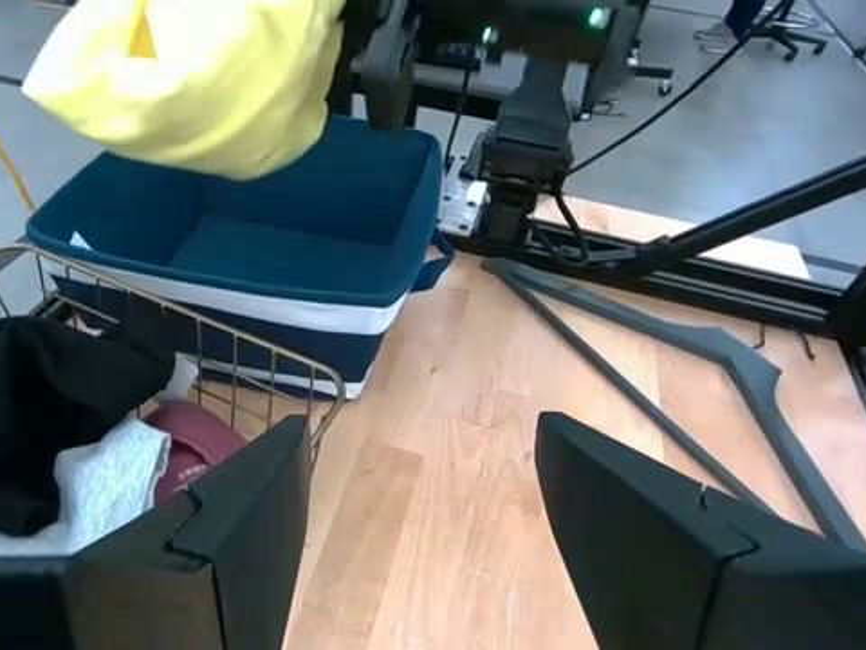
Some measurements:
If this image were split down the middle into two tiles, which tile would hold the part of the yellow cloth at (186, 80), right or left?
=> Left.
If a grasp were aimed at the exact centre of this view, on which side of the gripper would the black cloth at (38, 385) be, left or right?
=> Left.
